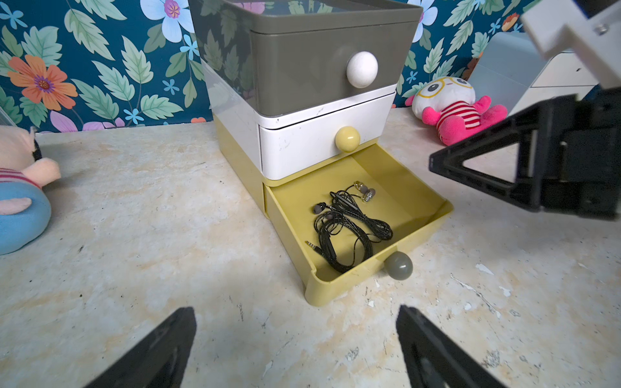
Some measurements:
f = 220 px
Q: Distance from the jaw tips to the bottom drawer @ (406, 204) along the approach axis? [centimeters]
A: About 21.6 centimeters, forward only.
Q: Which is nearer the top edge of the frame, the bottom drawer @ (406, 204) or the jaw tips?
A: The bottom drawer @ (406, 204) is nearer the top of the frame than the jaw tips.
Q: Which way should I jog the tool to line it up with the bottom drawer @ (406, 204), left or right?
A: Looks like right.
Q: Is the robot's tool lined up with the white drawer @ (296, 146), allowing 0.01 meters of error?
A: No.
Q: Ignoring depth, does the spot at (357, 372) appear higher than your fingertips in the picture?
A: No.
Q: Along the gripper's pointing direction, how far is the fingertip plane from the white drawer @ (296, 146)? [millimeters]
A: Roughly 168 millimeters ahead of the tips.
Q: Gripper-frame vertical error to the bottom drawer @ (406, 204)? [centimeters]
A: The gripper should go 6.7 centimeters down.
